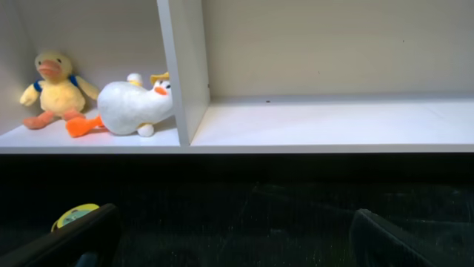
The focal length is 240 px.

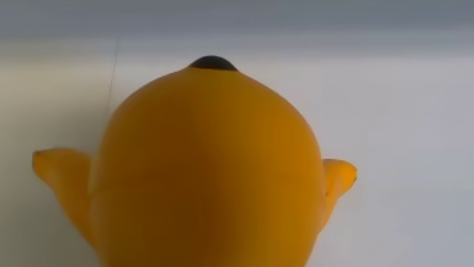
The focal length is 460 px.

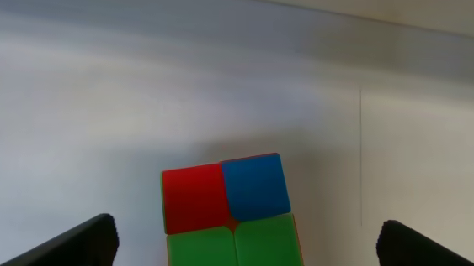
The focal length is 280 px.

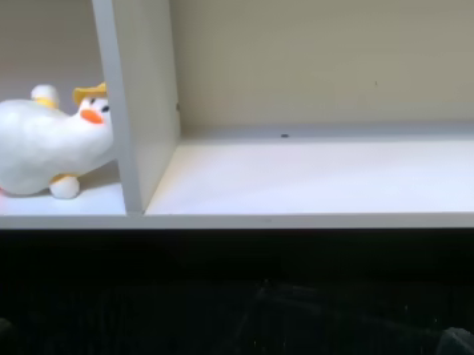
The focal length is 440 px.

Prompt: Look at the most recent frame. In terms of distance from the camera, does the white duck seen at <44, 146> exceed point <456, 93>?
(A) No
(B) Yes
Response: (A)

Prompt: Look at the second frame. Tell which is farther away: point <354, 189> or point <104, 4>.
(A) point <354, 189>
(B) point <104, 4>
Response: (B)

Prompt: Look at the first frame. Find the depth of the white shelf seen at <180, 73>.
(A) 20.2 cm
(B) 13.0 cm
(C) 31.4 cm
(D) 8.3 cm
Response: (C)

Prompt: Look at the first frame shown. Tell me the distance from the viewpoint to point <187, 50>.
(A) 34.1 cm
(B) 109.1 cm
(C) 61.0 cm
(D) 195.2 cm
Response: (A)

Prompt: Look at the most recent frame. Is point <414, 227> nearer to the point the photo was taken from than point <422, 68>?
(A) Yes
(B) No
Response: (A)

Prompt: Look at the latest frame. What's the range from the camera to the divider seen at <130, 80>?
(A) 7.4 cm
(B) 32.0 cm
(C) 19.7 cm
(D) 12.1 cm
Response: (B)

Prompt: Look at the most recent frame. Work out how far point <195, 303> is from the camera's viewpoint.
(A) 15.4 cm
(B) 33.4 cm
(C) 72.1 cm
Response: (B)

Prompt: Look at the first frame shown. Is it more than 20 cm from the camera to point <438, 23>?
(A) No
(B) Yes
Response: (B)

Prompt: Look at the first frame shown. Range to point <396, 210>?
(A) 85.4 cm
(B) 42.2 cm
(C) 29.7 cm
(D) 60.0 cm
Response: (C)

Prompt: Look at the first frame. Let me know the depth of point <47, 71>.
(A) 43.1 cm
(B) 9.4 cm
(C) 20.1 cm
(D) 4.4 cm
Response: (A)

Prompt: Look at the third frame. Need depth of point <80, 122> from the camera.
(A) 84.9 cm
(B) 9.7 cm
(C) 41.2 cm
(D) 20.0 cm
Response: (D)

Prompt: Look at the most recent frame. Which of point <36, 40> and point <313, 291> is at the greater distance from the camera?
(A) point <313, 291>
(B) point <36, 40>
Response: (B)

